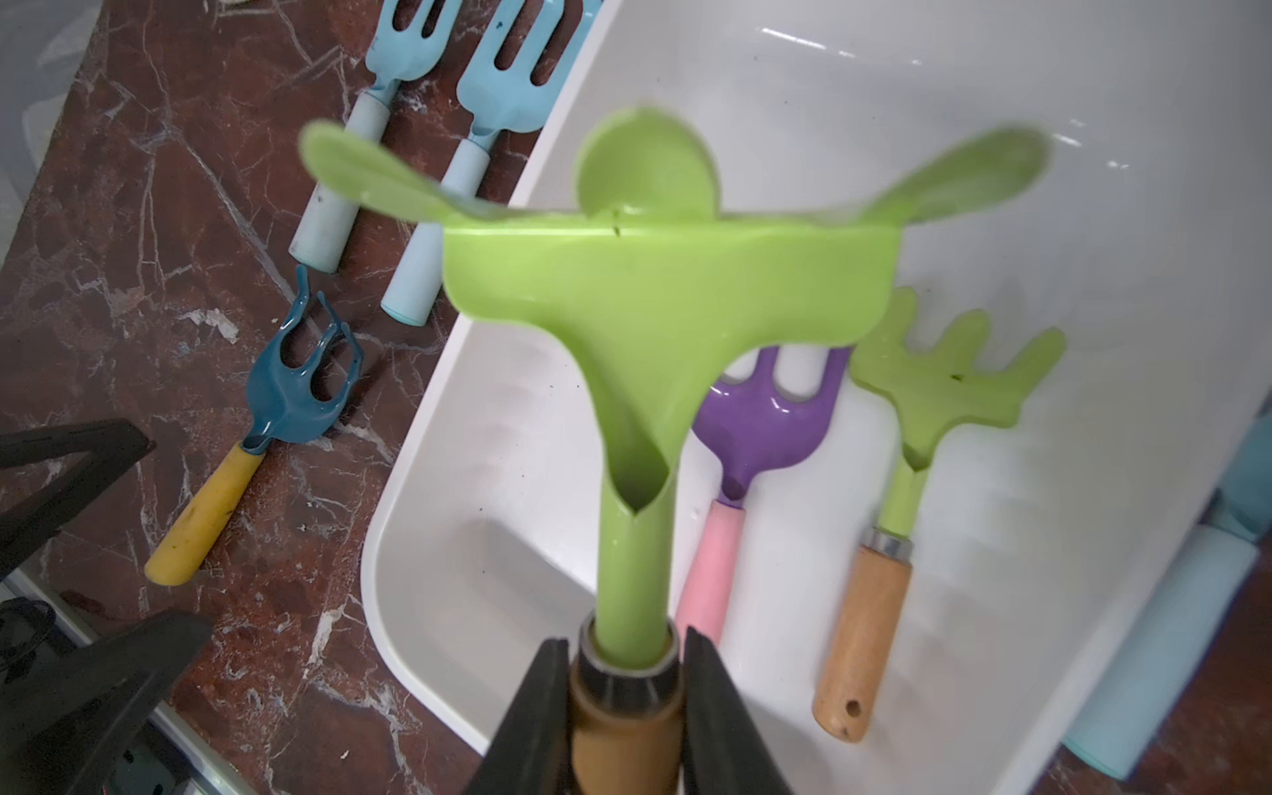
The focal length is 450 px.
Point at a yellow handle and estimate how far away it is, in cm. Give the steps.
Position in the image: (187, 542)
Opposite edges: (159, 584), (250, 454)
Apparent size = √((250 − 159)² + (584 − 454)²) = 159 px
True size ≈ 9.8 cm
Depth = focal length × true size ÷ apparent size = 450 × 9.8 ÷ 159 = 27.7 cm
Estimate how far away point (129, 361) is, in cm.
32.5
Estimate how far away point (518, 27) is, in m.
0.265
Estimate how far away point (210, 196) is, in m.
0.313
